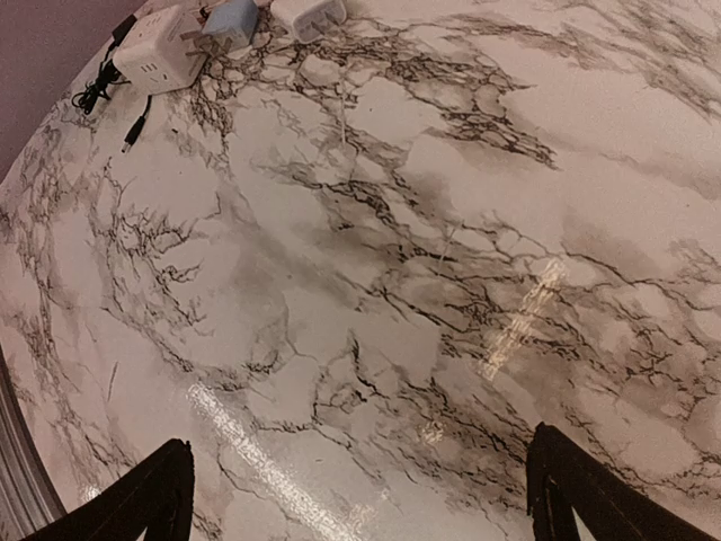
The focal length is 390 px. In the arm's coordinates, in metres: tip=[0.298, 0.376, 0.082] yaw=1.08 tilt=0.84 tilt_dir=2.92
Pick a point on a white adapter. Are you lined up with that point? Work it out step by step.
White adapter: pixel (156, 56)
Going straight down, the gripper lands at: (401, 438)
Gap right in the picture ~ -0.161 m
Gap up in the picture ~ 0.251 m
Picture right, in the arm's axes = (cos(yaw), sin(yaw)) = (cos(1.08), sin(1.08)) = (0.471, 0.882)
Picture up, in the arm's axes = (-sin(yaw), cos(yaw)) = (-0.882, 0.471)
Move = gap right * picture right + gap up * picture up = -0.161 * (0.471, 0.882) + 0.251 * (-0.882, 0.471) = (-0.297, -0.024) m
Goal = tip + move = (0.298, 0.376) + (-0.297, -0.024) = (0.001, 0.352) m
Distance to move = sqrt((-0.297)**2 + (-0.024)**2) = 0.298 m
Lined up (within 0.02 m)? 0.298 >= 0.02, so no
